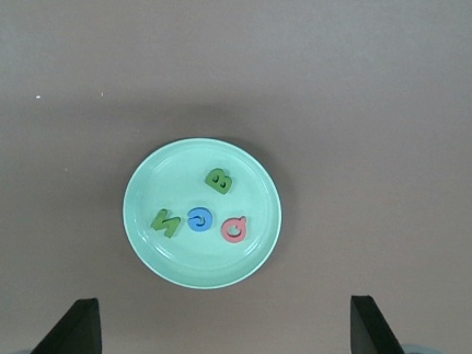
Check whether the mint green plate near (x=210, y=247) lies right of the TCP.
No
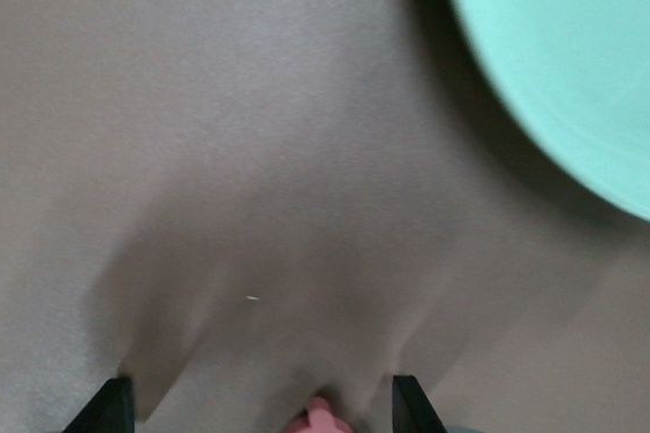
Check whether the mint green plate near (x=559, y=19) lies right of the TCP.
Yes
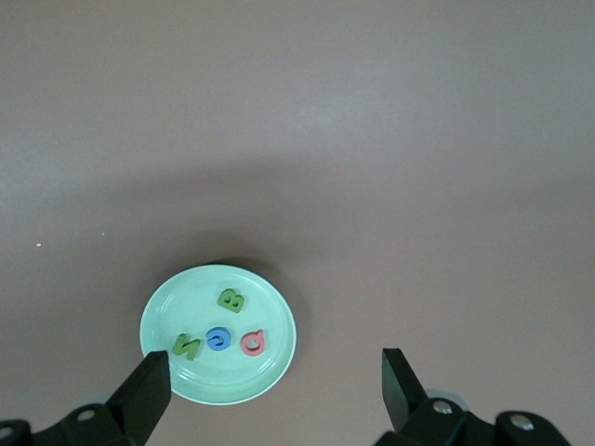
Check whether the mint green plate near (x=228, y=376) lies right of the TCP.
No
